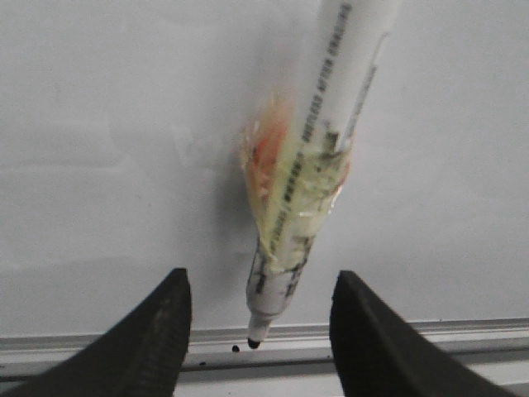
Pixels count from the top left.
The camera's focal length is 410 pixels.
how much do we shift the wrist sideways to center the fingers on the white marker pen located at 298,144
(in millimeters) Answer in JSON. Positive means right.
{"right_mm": 11}
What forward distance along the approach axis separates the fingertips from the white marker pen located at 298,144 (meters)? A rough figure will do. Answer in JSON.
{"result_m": 0.02}
